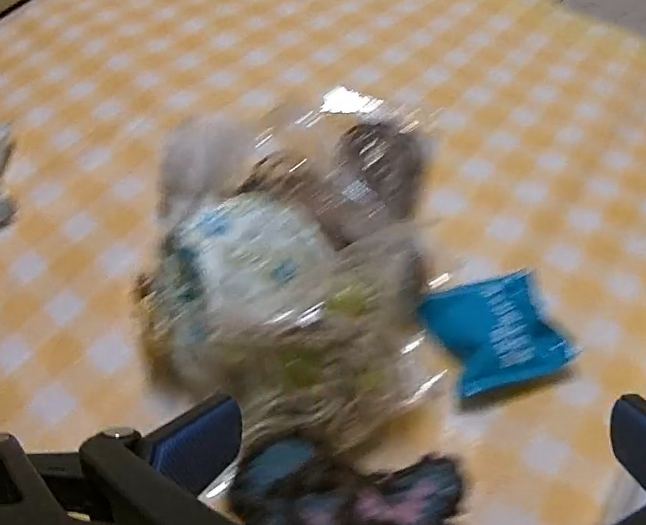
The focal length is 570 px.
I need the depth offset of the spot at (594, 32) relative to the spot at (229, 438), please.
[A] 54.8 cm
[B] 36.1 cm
[B] 36.1 cm
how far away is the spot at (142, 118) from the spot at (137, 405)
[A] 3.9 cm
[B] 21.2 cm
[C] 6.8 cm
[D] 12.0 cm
[B] 21.2 cm
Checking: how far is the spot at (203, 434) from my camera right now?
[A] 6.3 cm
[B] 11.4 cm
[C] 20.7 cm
[B] 11.4 cm
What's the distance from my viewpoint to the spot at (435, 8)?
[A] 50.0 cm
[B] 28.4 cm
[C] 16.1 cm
[A] 50.0 cm
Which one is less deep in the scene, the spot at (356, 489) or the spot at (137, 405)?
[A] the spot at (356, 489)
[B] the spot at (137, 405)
[A] the spot at (356, 489)
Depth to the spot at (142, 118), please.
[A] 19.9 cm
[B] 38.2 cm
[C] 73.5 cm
[B] 38.2 cm
